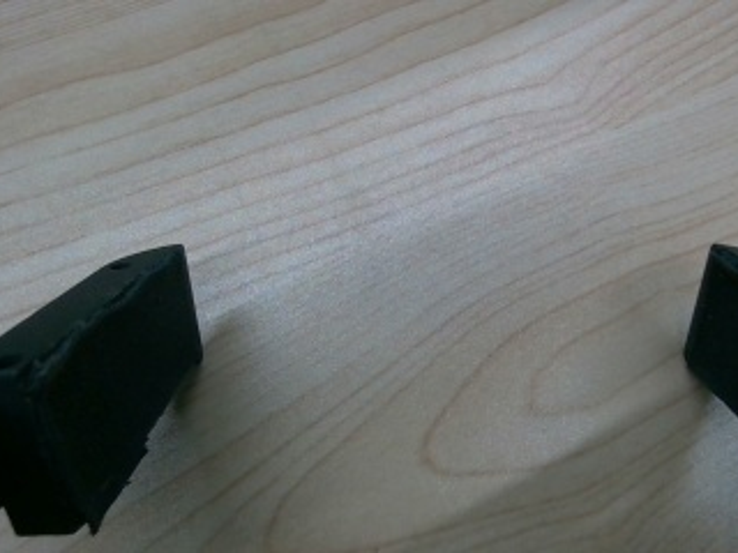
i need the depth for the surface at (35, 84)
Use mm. 125
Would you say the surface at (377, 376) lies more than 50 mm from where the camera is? Yep
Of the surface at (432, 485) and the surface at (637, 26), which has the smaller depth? surface at (432, 485)
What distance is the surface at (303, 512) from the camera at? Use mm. 85
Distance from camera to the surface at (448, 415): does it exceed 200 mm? Nope
